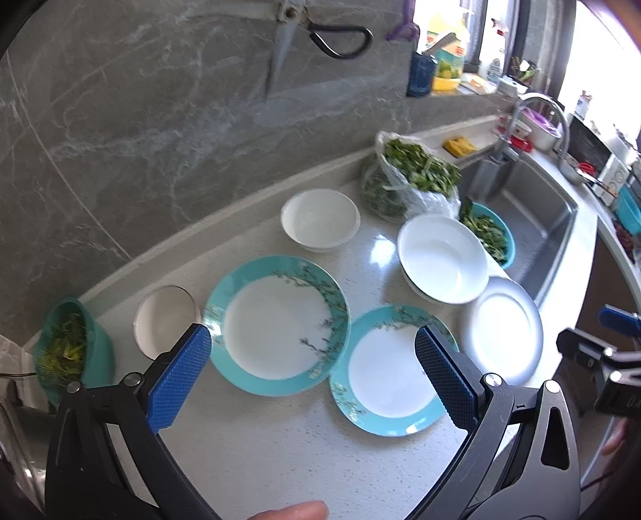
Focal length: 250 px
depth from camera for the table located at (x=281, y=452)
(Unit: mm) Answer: The camera is 248mm from the table located at (x=281, y=452).
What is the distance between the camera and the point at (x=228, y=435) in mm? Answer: Estimated at 255mm.
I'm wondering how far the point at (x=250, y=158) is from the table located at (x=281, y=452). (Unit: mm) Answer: Somewhere around 416mm.
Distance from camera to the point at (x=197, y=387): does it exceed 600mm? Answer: no
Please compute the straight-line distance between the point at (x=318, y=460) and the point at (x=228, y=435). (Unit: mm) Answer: Approximately 123mm.
